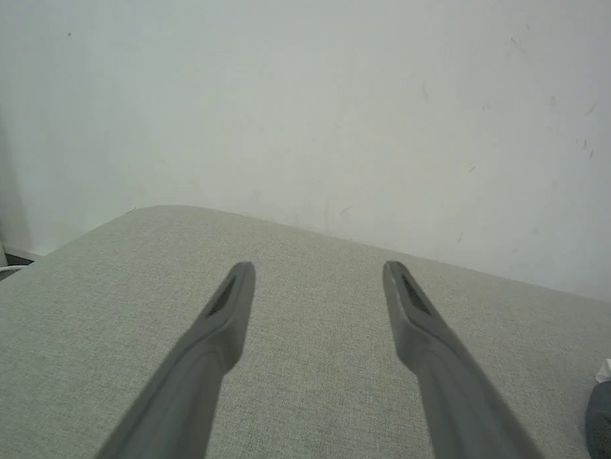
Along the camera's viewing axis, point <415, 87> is 50 cm out.
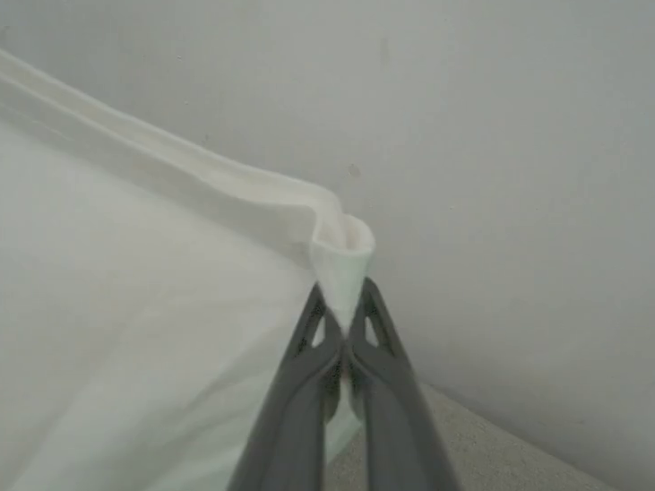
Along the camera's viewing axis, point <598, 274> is 27 cm out.
